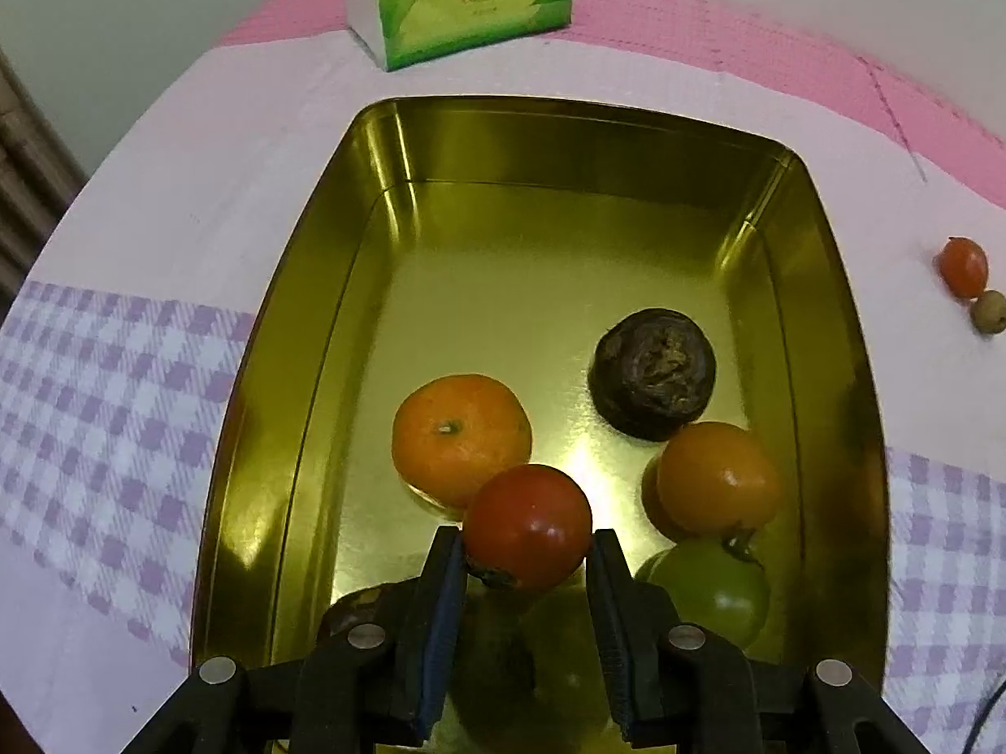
Q: Which side of the orange fruit at (460,430) needs a block so the dark wrinkled fruit at (653,364) can't slide sideways into it, left or right, from the camera's view?
A: Right
Q: Would pulling the dark wrinkled fruit at (653,364) toward the orange fruit at (460,430) mean dragging it to the right in the image?
A: No
